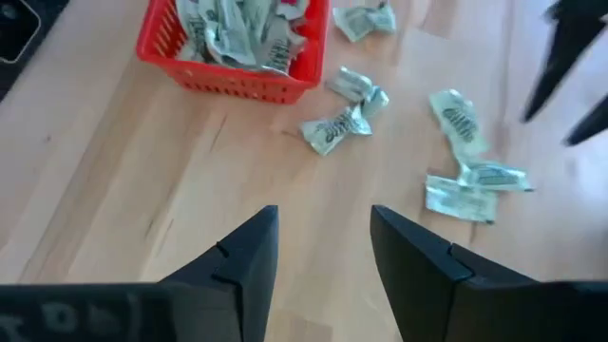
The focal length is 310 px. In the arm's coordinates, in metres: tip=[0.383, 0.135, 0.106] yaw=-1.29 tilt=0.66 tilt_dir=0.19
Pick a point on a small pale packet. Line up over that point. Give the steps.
Small pale packet: at (484, 175)
Where the gripper would land: (305, 243)
Error right in the image ~ 0.144 m
Error up in the image ~ 0.054 m
Image right, in the arm's axes = (cos(yaw), sin(yaw)) = (cos(-1.29), sin(-1.29)) = (0.277, -0.961)
Image up, in the arm's axes = (-sin(yaw), cos(yaw)) = (0.961, 0.277)
Move = error right * image right + error up * image up = 0.144 * (0.277, -0.961) + 0.054 * (0.961, 0.277) = (0.092, -0.123) m
Goal = tip + move = (0.383, 0.135) + (0.092, -0.123) = (0.475, 0.012) m
Distance to move = sqrt(0.092**2 + (-0.123)**2) = 0.154 m
Lined up already (within 0.02 m)? 0.154 >= 0.02, so no
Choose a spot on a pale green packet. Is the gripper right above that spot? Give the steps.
Pale green packet: at (452, 107)
Where the gripper would land: (305, 243)
Error right in the image ~ 0.125 m
Error up in the image ~ 0.114 m
Image right, in the arm's axes = (cos(yaw), sin(yaw)) = (cos(-1.29), sin(-1.29)) = (0.277, -0.961)
Image up, in the arm's axes = (-sin(yaw), cos(yaw)) = (0.961, 0.277)
Move = error right * image right + error up * image up = 0.125 * (0.277, -0.961) + 0.114 * (0.961, 0.277) = (0.144, -0.089) m
Goal = tip + move = (0.383, 0.135) + (0.144, -0.089) = (0.527, 0.046) m
Distance to move = sqrt(0.144**2 + (-0.089)**2) = 0.169 m
Lined up (within 0.02 m)? 0.169 >= 0.02, so no
